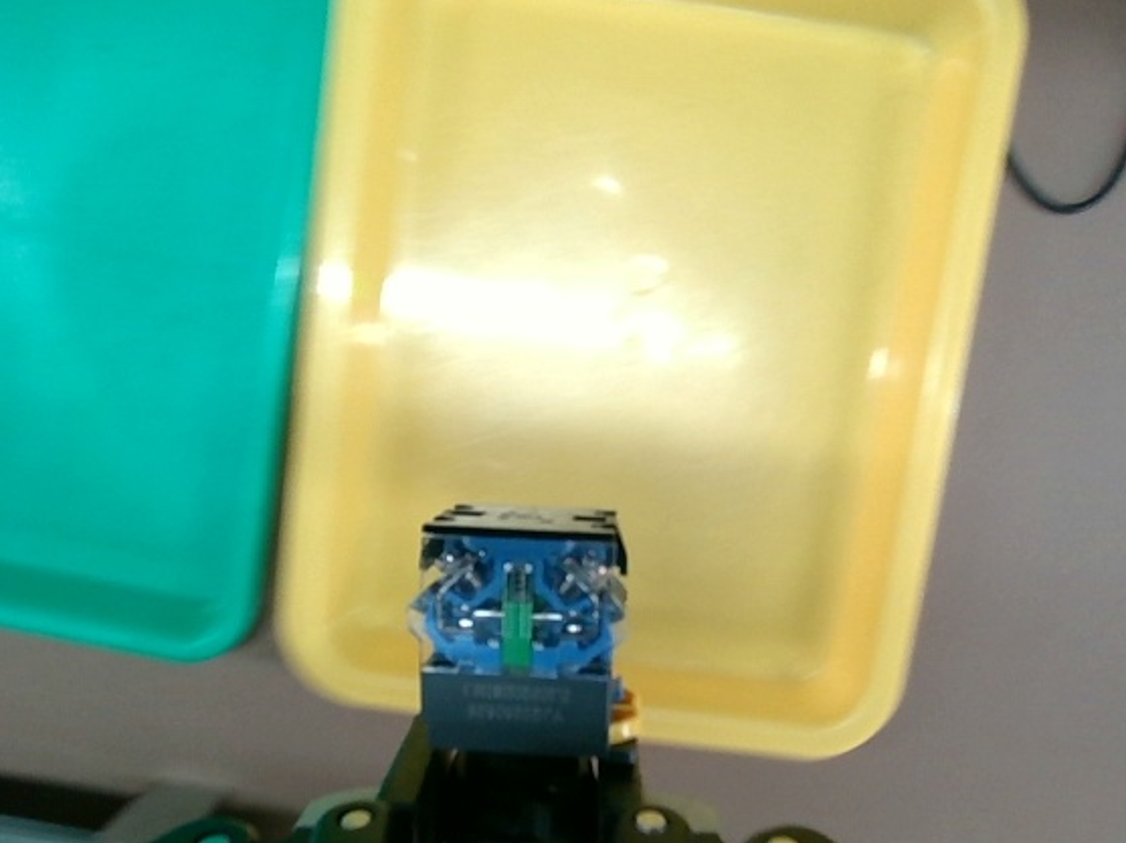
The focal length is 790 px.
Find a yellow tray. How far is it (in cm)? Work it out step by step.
Location: (651, 245)
Opposite edges: (305, 310), (961, 380)
Size in pixels = sqrt((961 - 305)**2 + (380 - 310)**2) = 660 px
Physical size ~ 26.7 cm
Depth = focal length * physical size / size in pixels = 790 * 26.7 / 660 = 32.0 cm
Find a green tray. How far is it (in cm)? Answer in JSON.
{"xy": [122, 138], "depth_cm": 32.8}
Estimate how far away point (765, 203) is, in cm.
33.4
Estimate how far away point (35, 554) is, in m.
0.349
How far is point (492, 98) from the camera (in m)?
0.327
